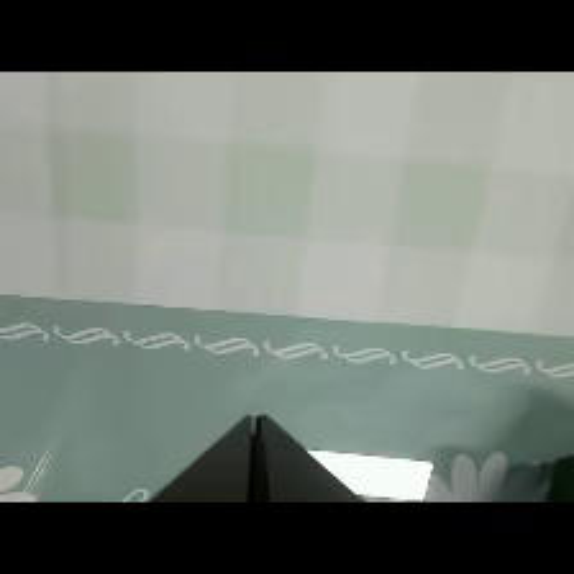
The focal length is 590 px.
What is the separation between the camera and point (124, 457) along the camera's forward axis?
347 mm

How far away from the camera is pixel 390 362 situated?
0.33m

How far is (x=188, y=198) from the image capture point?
0.952ft

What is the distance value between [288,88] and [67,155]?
10.8cm

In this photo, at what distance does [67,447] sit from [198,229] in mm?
151

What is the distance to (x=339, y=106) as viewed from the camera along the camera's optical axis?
276 mm

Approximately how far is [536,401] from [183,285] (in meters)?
0.21

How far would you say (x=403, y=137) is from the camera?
11.16 inches

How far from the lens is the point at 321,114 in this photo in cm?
27.7

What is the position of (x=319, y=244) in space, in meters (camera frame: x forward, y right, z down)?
(0.302, 0.036, -0.038)

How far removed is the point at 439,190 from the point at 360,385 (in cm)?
11.4

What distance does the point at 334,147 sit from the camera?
283 millimetres

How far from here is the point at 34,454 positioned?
13.50 inches

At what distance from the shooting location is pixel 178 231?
11.67 inches

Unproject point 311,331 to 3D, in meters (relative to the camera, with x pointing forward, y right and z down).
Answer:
(0.321, 0.034, 0.007)

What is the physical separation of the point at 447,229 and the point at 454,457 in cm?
14.3

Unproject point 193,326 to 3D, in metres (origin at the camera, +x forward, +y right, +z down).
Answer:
(0.317, -0.030, 0.004)

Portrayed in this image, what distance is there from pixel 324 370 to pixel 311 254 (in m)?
0.07
